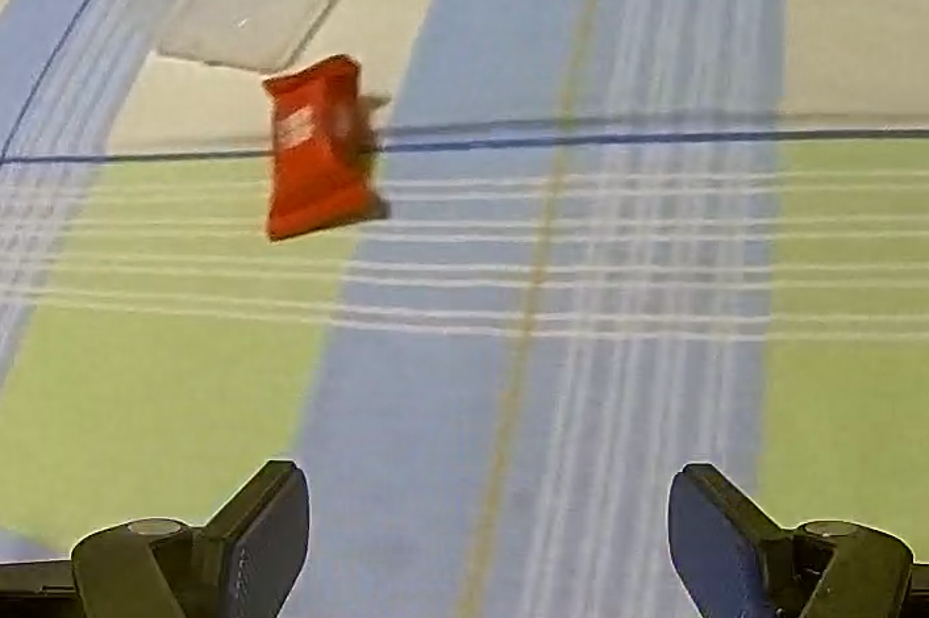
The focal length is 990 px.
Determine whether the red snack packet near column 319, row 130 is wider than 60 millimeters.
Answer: no
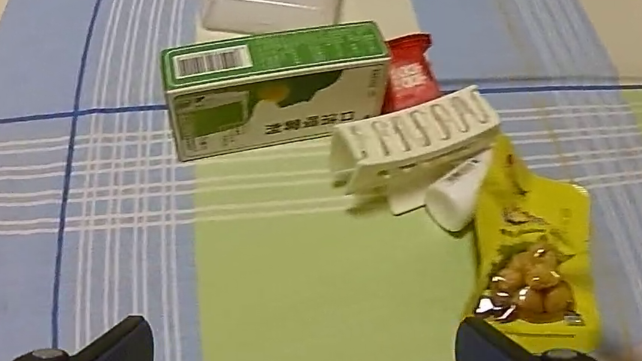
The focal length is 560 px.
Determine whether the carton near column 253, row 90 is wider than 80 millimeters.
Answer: no
